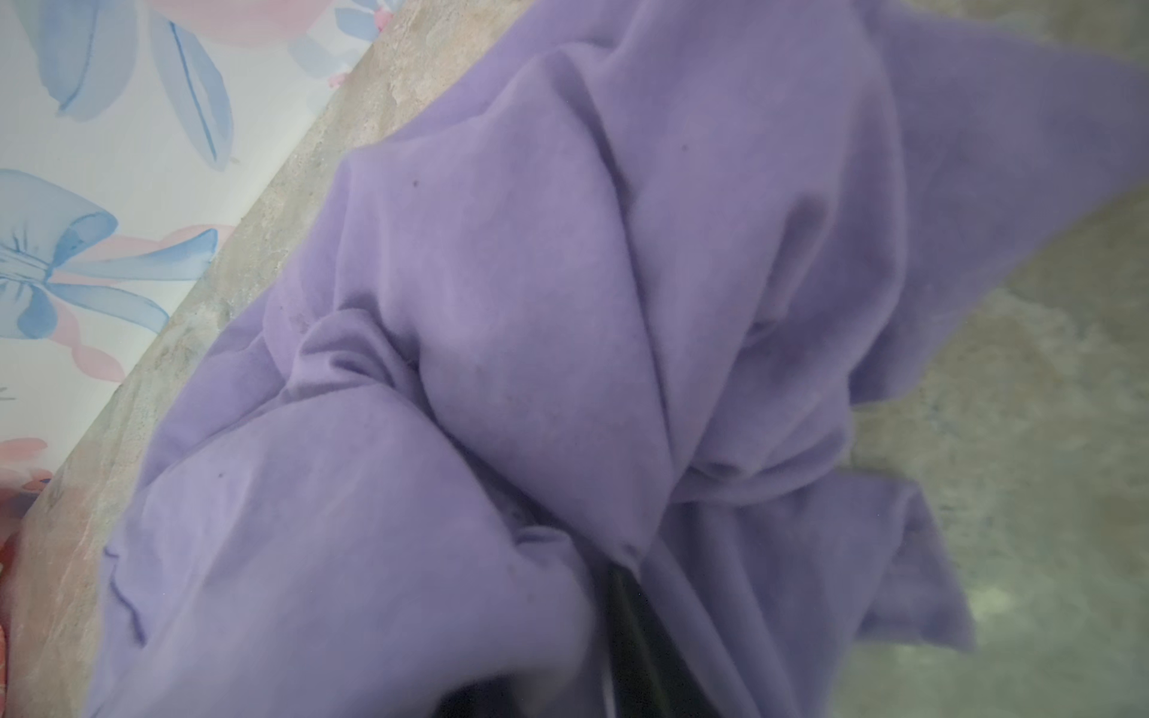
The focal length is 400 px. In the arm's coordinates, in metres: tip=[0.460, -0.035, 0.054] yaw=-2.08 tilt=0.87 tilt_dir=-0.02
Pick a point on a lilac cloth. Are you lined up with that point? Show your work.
Lilac cloth: at (480, 330)
Spot straight below the gripper: (597, 560)
Error right in the image ≈ 0.001 m
Error up in the image ≈ 0.052 m
Image right, in the arm's axes = (cos(yaw), sin(yaw)) = (cos(-2.08), sin(-2.08)) = (-0.487, -0.873)
Image up, in the arm's axes = (-sin(yaw), cos(yaw)) = (0.873, -0.487)
Move = error right × image right + error up × image up = 0.001 × (-0.487, -0.873) + 0.052 × (0.873, -0.487) = (0.045, -0.026) m
New position = tip + move = (0.460, -0.035) + (0.045, -0.026) = (0.505, -0.061) m
Length of the move = √(0.045² + (-0.026)²) = 0.052 m
Lined up (within 0.02 m)? 0.052 ≥ 0.02, so no
